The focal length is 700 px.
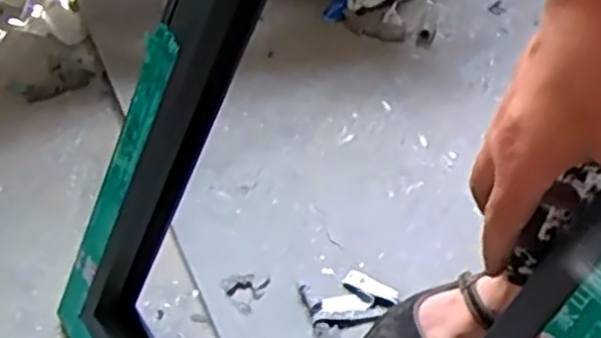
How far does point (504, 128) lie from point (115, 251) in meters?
0.51

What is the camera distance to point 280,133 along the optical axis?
1.08m

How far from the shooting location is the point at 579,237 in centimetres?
39.4

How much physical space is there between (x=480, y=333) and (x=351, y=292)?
17.0 cm

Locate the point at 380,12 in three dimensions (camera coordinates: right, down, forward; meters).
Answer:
(0.142, -0.282, 1.278)

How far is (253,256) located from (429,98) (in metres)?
0.40

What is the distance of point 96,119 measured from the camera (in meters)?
1.11

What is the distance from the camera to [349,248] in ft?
3.06

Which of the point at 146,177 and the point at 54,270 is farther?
the point at 54,270

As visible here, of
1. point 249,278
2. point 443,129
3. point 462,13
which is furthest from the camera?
point 462,13

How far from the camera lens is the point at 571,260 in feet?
1.29

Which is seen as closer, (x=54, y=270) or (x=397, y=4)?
(x=54, y=270)

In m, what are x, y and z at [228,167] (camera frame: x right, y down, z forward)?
(-0.106, -0.002, 1.024)

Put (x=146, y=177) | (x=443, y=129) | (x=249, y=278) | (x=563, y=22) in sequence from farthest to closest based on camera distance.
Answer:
(x=443, y=129) → (x=249, y=278) → (x=146, y=177) → (x=563, y=22)

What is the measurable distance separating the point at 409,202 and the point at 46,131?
575 millimetres

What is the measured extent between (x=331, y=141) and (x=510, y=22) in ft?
1.39

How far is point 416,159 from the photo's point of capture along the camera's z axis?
3.421ft

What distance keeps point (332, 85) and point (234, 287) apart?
0.41 m

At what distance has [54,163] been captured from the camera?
105.7 centimetres

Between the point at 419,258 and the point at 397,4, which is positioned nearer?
the point at 419,258

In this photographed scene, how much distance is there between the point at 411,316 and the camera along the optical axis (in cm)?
82.7

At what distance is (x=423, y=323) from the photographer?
0.81 meters

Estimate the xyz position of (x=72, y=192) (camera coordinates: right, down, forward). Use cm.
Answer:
(-34.0, 3.5, 102.1)
